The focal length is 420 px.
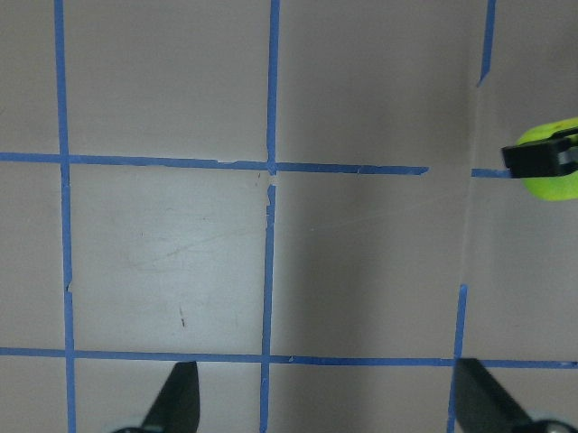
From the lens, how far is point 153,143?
48.3 centimetres

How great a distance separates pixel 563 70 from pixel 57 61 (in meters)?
0.575

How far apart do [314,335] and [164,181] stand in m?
0.259

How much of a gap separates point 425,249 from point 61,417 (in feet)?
1.639

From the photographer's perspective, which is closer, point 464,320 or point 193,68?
point 193,68

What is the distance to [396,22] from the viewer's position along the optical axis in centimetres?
47.0

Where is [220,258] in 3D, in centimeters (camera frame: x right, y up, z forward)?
(-8.5, -4.8, 50.2)

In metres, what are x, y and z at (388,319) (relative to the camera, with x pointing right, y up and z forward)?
(0.120, -0.125, 0.517)

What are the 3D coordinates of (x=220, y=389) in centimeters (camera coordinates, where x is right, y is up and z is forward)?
(-8.8, -21.5, 52.5)

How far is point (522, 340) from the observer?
1.720ft

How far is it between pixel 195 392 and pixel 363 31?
17.31 inches

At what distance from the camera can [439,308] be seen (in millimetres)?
516

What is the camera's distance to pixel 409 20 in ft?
1.542

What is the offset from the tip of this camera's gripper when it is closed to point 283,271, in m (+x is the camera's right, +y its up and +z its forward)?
(-0.022, -0.008, 0.346)

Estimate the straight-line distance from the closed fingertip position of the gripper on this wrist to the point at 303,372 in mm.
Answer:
388

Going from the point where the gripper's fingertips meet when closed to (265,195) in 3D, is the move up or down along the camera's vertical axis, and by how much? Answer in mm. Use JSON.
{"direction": "up", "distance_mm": 85}

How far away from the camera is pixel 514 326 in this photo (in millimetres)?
521

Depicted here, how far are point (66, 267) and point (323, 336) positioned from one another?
1.054 ft

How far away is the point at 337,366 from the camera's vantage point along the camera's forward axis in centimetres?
52.4

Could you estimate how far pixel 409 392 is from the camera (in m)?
0.530

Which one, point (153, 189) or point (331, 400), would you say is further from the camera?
point (331, 400)

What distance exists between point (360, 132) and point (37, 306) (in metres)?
0.440

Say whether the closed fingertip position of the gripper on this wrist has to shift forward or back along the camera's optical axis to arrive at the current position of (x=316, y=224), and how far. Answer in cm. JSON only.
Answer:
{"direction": "forward", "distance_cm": 33.9}

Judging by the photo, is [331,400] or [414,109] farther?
[331,400]

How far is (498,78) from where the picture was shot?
0.480 m
